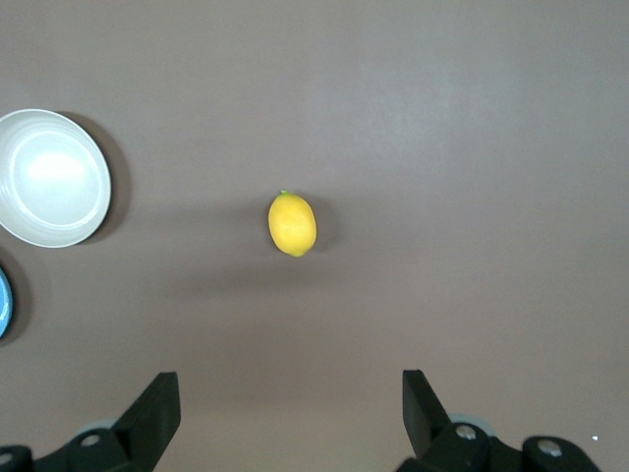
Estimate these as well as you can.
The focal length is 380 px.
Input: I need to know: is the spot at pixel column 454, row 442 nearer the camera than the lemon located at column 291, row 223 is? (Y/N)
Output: Y.
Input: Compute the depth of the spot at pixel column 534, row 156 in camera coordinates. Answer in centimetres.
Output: ~51.6 centimetres.
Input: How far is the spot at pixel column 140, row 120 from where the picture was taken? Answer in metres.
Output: ~0.543 metres.
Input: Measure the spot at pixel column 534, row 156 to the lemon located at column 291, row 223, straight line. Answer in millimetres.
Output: ~343 millimetres.
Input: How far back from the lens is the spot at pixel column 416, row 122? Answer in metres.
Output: ~0.518 metres.
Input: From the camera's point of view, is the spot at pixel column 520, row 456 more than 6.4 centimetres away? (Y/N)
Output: Y.
